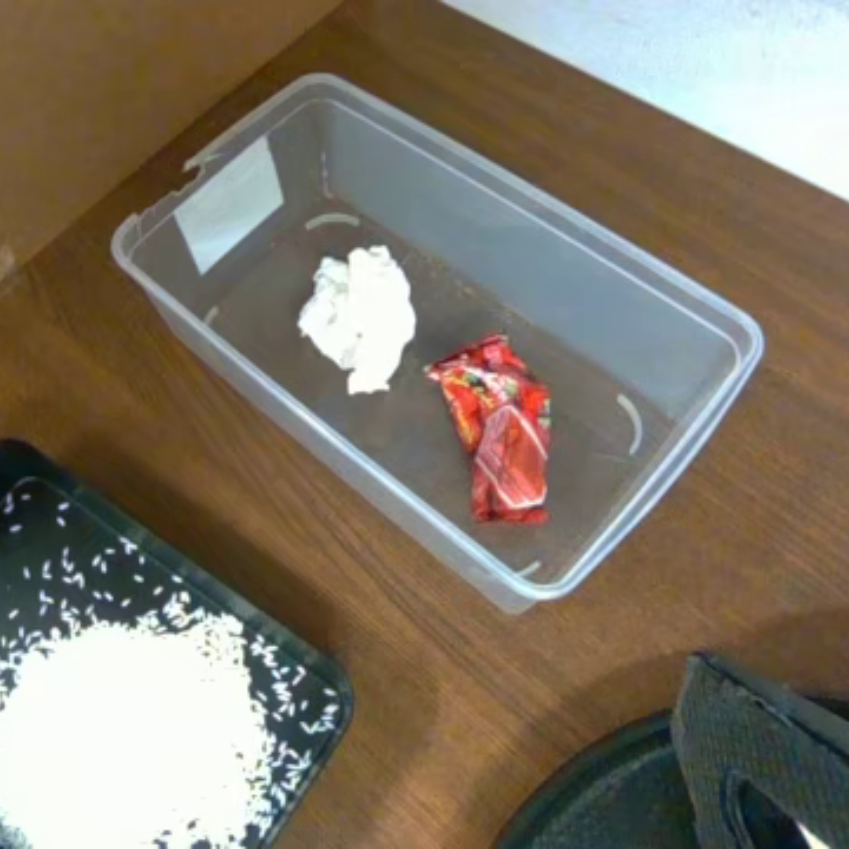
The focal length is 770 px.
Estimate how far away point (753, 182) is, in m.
0.531
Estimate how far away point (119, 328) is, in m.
0.535
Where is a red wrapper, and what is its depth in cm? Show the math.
Position in the image: (494, 392)
Endpoints: (475, 344), (534, 521)
Span in the image = √((534 − 475)² + (521 − 344)²) = 187 px
Real span ≈ 11.0 cm
Depth = focal length × real span / span in the image = 770 × 11.0 / 187 = 45.3 cm
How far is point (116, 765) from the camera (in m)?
0.403
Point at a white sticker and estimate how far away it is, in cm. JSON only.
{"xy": [239, 199], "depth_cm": 50.7}
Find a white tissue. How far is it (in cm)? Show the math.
Position in the image: (359, 310)
Endpoints: (348, 261), (367, 392)
Span in the image = √((367 − 348)² + (392 − 261)²) = 132 px
Real span ≈ 8.6 cm
Depth = focal length × real span / span in the image = 770 × 8.6 / 132 = 50.2 cm
